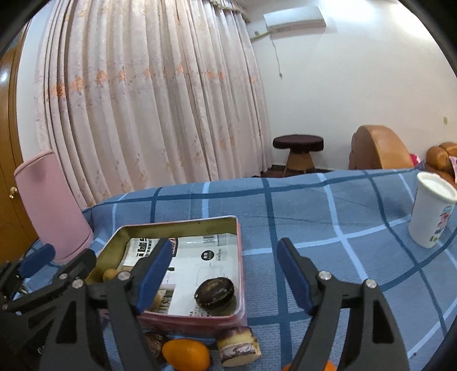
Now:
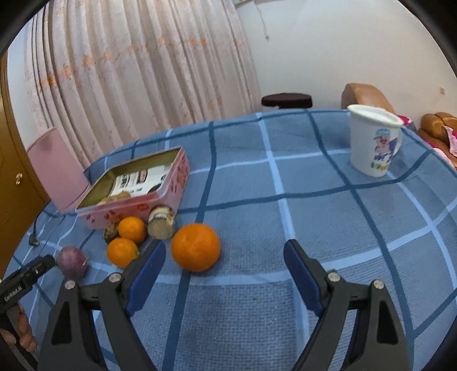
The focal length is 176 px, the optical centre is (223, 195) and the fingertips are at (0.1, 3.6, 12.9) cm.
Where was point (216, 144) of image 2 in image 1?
[275, 214]
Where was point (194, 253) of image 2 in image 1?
out of view
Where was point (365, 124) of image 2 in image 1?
[436, 201]
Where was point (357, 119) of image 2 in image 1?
[428, 195]
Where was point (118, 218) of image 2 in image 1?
[154, 326]
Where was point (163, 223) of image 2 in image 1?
[249, 357]
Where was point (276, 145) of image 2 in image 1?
[344, 218]
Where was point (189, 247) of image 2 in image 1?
out of view
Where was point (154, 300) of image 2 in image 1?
out of view
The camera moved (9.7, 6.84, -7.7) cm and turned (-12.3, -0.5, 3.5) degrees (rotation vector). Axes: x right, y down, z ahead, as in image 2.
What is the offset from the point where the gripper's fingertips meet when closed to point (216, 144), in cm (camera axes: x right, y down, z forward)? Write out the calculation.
In image 1: (275, 214)
Lens distortion: small
With the camera's turn undone = (275, 214) rotated by (12.3, 0.5, -3.5) degrees = (277, 173)
Parallax in x = 277 - 216 = 61 px
Pixels from centre = 277 - 223 = 54 px
Depth = (focal length · move right - pixels from centre · move ahead) / parallax = (176 · 9.7 - 54 · (-7.7)) / 61 = (1707.2 - (-415.8)) / 61 = 2123 / 61 = 34.8 cm
Right of the camera ≈ -1.4 cm
Down from the camera ≈ -10.4 cm
Offset = (right, down, depth) - fingertips = (-1.4, -10.4, 34.8) - (0.1, 3.6, 12.9) = (-1.5, -14.0, 21.9) cm
Is that point where the fingertips would close? no
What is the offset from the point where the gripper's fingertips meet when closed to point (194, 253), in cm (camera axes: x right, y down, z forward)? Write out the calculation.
In image 1: out of view, so can't triangulate
Depth by eye ≈ 14.2 cm
Right of the camera ≈ -2.5 cm
Down from the camera ≈ 4.9 cm
Offset = (right, down, depth) - fingertips = (-2.5, 4.9, 14.2) - (0.1, 3.6, 12.9) = (-2.6, 1.3, 1.3) cm
Is that point where the fingertips would close? maybe
